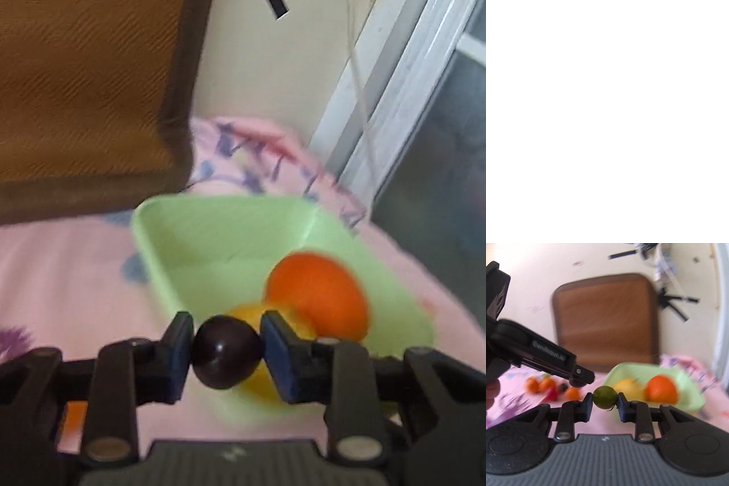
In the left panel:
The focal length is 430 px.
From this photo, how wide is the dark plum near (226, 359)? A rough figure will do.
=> 2 centimetres
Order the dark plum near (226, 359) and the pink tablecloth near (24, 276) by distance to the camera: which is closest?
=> the dark plum
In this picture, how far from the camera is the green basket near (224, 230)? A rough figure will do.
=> 31 centimetres
